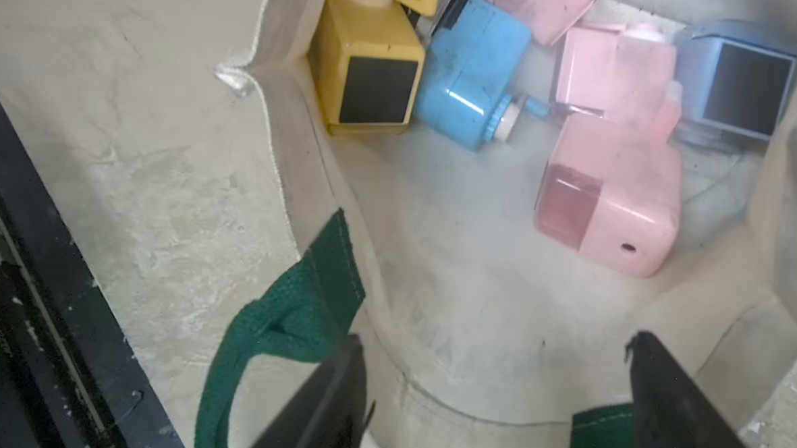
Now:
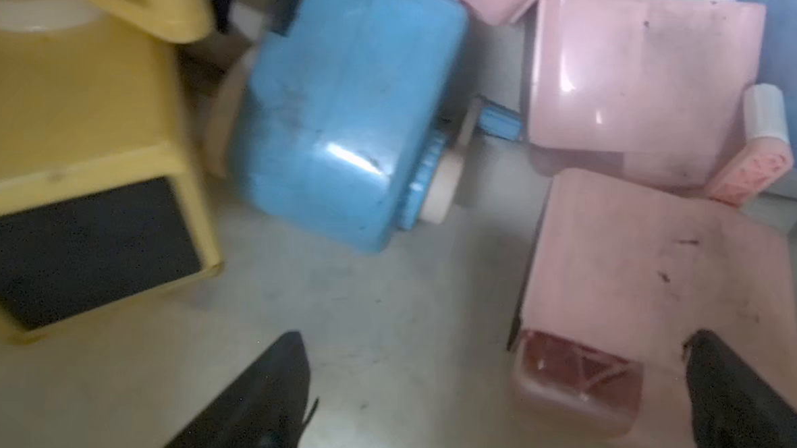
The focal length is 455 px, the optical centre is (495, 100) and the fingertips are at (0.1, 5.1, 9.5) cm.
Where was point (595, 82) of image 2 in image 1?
[591, 72]
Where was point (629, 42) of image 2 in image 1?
[609, 55]
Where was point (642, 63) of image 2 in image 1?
[615, 66]
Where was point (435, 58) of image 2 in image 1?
[516, 49]
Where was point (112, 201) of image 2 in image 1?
[399, 66]
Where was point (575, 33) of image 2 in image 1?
[584, 47]
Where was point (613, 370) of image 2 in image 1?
[590, 182]
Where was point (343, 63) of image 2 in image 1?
[475, 44]
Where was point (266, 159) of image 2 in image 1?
[433, 83]
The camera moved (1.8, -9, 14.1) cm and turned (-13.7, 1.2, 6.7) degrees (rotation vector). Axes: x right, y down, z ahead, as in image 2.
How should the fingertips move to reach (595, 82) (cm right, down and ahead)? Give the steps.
Same point in image 1: (591, 72)
Lens distortion: small
Corrected for the turn = (591, 72) rotated by (13.7, -1.2, -6.7) degrees = (575, -52)
Parallax in y = -52 - 82 = -134 px
Pixels from centre = -52 - 100 = -152 px
Depth = (focal length * move down - pixels from centre * move ahead) / parallax = (455 * (-9) - (-152) * 14.1) / (-134) = (-4095 - (-2143.2)) / (-134) = -1951.8 / (-134) = 14.6 cm
Right of the camera = (x - centre x) * depth / focal length = (595 - 495) * 14.6 / 455 = 3.2 cm
Down from the camera = (y - centre y) * depth / focal length = (82 - 100) * 14.6 / 455 = -0.6 cm
Offset = (right, down, depth) - fingertips = (3.2, -0.6, 14.6) - (0.1, 5.1, 9.5) = (3.1, -5.7, 5.1) cm
Between the fingers? no
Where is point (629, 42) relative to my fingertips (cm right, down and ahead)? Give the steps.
Same point in image 1: (609, 55)
Lens distortion: small
Corrected for the turn = (609, 55) rotated by (13.7, -1.2, -6.7) degrees = (592, -73)
Parallax in y = -73 - 42 = -115 px
Pixels from centre = -73 - 100 = -173 px
Depth = (focal length * move down - pixels from centre * move ahead) / parallax = (455 * (-9) - (-173) * 14.1) / (-115) = (-4095 - (-2439.3)) / (-115) = -1655.7 / (-115) = 14.4 cm
Right of the camera = (x - centre x) * depth / focal length = (629 - 495) * 14.4 / 455 = 4.2 cm
Down from the camera = (y - centre y) * depth / focal length = (42 - 100) * 14.4 / 455 = -1.8 cm
Offset = (right, down, depth) - fingertips = (4.2, -1.8, 14.4) - (0.1, 5.1, 9.5) = (4.1, -6.9, 4.9) cm
Between the fingers? no
